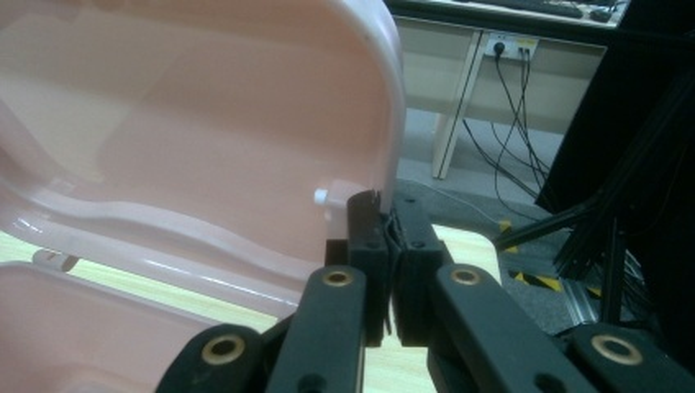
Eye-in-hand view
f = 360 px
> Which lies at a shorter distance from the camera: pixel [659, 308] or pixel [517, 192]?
Pixel [659, 308]
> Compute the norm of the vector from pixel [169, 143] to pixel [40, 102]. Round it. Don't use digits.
Seven centimetres
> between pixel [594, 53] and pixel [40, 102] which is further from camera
Pixel [594, 53]
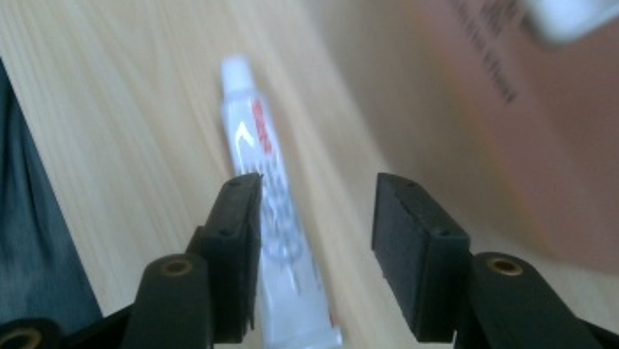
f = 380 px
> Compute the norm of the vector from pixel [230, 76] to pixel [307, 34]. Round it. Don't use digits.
Four centimetres
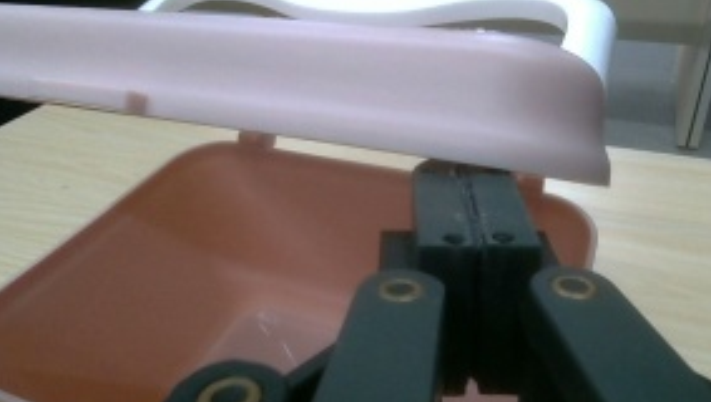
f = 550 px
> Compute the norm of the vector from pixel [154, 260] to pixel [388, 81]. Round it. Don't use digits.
Twenty-three centimetres
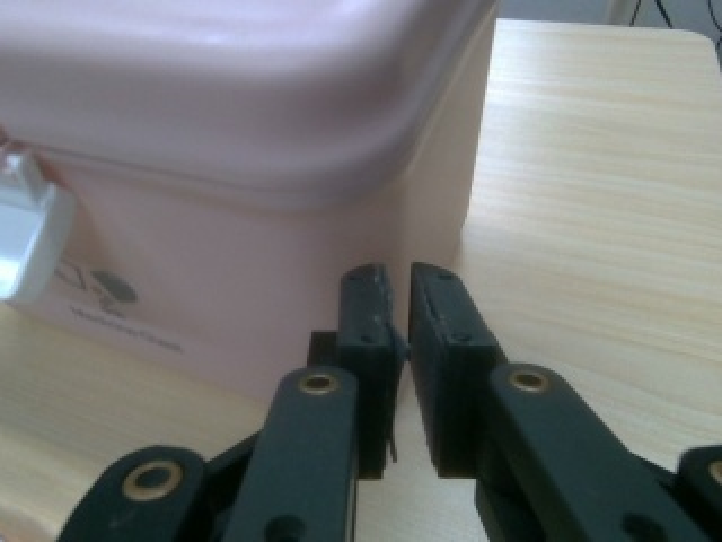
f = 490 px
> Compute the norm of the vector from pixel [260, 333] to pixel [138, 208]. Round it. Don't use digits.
Five centimetres
